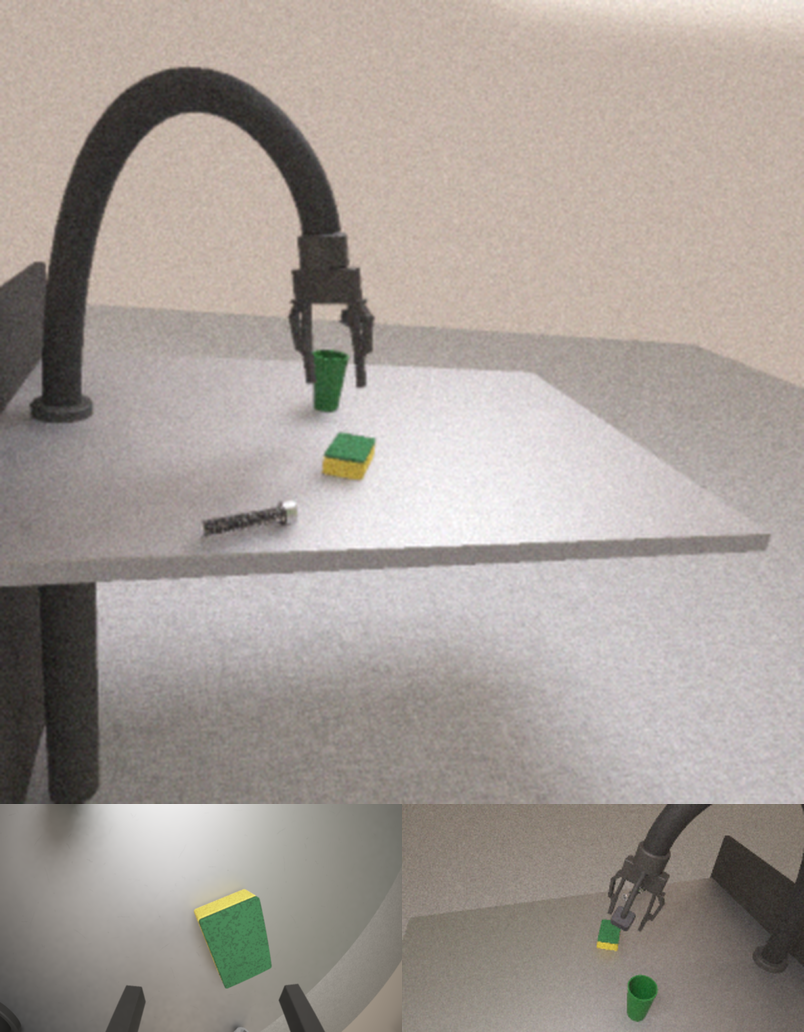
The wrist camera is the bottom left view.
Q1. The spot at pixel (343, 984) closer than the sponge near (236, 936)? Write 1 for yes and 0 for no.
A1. 0

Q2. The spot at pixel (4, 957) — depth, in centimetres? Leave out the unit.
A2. 16.5

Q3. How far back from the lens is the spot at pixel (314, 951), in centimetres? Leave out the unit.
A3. 26.8

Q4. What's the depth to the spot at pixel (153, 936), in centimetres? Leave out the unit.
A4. 20.1

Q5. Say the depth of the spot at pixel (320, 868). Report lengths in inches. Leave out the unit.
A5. 8.3

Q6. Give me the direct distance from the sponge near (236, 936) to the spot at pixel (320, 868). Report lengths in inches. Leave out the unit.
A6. 6.0

